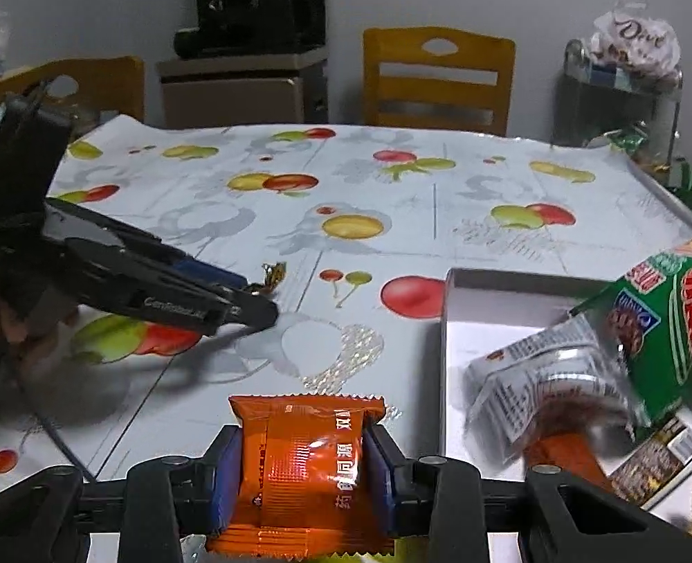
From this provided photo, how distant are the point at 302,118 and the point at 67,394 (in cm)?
115.6

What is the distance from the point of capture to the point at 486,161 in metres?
0.644

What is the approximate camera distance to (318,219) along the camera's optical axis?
475mm

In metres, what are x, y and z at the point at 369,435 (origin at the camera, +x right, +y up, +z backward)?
(0.006, -0.039, -0.127)

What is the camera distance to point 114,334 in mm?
318

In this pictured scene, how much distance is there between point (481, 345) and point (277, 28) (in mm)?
1307

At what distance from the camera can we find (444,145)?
696mm

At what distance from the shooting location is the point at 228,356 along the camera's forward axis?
0.983ft

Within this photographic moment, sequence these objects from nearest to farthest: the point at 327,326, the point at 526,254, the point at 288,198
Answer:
the point at 327,326 → the point at 526,254 → the point at 288,198

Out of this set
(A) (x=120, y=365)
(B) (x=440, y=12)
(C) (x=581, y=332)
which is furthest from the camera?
(B) (x=440, y=12)

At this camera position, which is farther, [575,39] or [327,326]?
[575,39]

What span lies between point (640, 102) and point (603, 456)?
4.700 ft

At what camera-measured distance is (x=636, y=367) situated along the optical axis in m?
0.229

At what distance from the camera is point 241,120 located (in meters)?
1.277

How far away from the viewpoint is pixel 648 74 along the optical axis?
112.7 centimetres

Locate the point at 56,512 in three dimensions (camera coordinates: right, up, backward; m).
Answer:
(-0.044, -0.035, -0.064)

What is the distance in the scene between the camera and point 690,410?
0.234 metres

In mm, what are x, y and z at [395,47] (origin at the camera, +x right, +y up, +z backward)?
(146, 655, -1340)

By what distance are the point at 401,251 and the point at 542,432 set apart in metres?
0.221

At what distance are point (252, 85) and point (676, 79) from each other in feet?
3.751

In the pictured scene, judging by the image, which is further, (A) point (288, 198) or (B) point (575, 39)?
(B) point (575, 39)

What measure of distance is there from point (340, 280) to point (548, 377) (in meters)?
0.189
